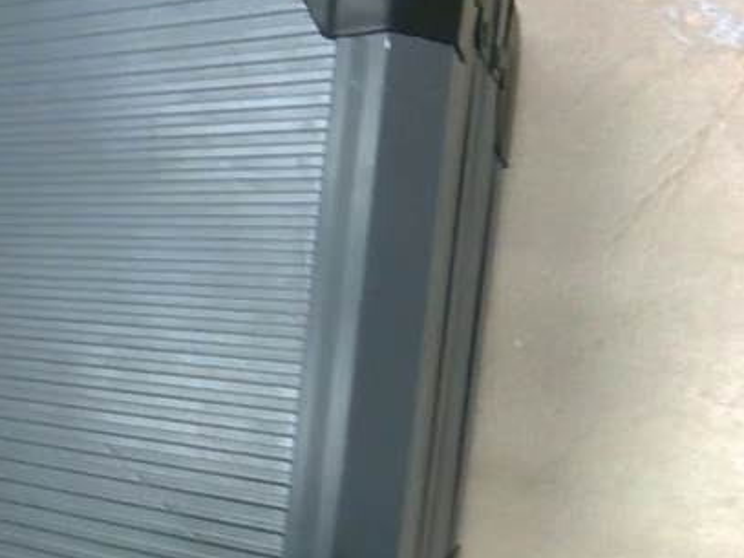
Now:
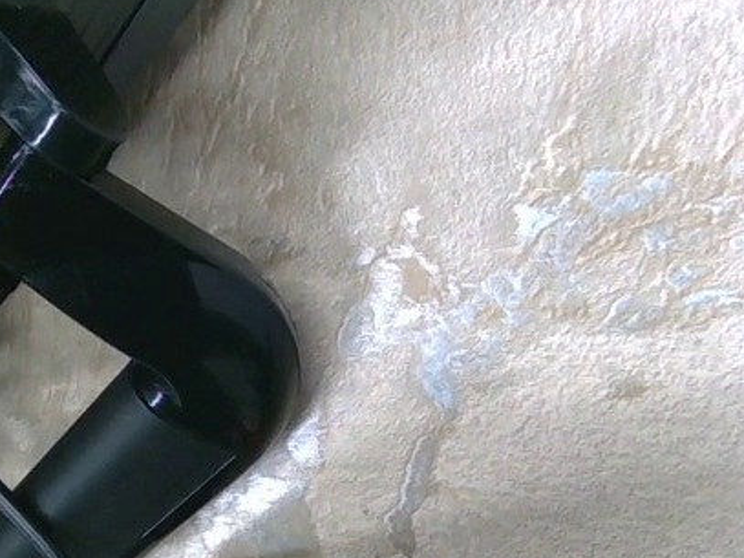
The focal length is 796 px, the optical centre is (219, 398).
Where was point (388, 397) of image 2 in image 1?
out of view
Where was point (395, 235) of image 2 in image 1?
out of view
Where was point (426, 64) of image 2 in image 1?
out of view
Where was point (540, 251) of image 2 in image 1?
out of view
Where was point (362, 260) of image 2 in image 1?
out of view
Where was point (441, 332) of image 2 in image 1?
out of view
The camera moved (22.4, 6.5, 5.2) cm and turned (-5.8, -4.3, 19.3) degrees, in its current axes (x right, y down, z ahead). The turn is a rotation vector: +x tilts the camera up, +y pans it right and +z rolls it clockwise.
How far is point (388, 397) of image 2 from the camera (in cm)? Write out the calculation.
In image 1: out of view, so can't triangulate
Depth ≈ 12.9 cm
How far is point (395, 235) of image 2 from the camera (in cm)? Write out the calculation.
In image 1: out of view, so can't triangulate
Depth ≈ 12.2 cm
